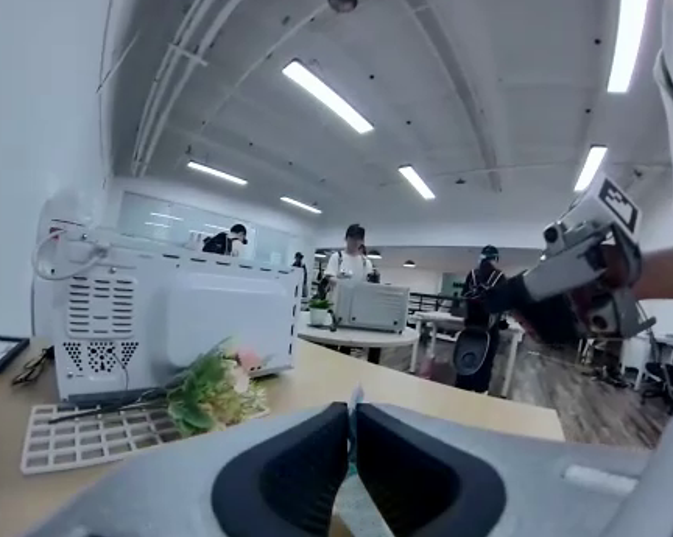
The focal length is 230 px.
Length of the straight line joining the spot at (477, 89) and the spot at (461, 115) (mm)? 646 mm
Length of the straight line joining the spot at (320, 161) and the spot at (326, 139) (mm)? 828 mm
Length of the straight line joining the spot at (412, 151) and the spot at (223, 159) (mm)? 4131 mm
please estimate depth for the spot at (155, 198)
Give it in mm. 4231 mm
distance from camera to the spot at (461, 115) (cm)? 288.1 cm
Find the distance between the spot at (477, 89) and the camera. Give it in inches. 88.4 in
